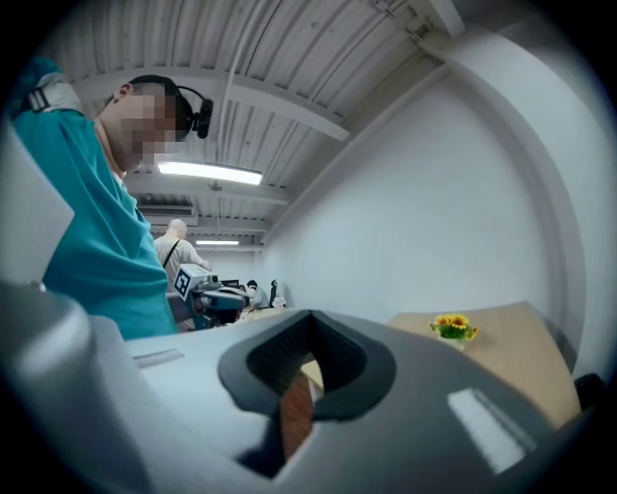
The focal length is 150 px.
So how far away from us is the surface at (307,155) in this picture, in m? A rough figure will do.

Its depth is about 1.98 m.

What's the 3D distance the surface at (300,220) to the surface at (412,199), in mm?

Roughly 1830 mm in a straight line.

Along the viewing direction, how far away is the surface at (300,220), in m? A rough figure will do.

Approximately 2.54 m.

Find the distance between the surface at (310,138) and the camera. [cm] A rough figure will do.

Roughly 168 cm from the viewpoint.

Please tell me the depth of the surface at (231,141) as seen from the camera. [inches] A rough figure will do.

59 in.

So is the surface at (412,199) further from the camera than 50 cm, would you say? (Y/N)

Y

